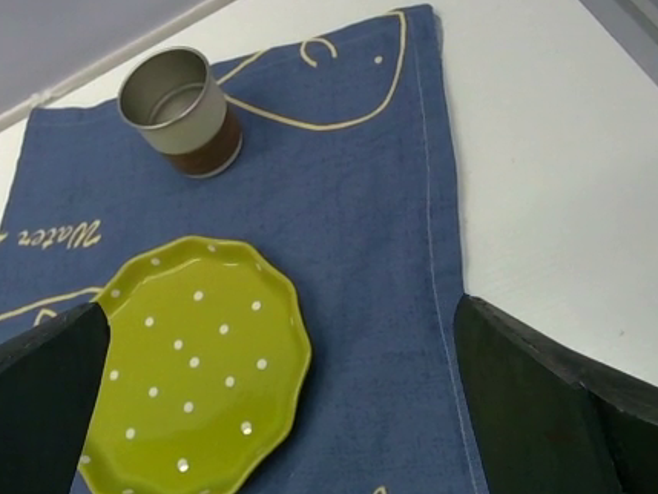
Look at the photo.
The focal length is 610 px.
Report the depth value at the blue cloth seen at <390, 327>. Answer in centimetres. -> 39.4 centimetres
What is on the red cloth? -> The cloth is blue, not red, and it has a cup and a plate on it.
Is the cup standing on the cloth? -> Yes, it is.
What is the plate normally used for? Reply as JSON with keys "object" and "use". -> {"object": "plate", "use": "serving or holding food"}
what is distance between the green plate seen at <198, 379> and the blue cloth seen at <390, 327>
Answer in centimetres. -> 13.9 centimetres
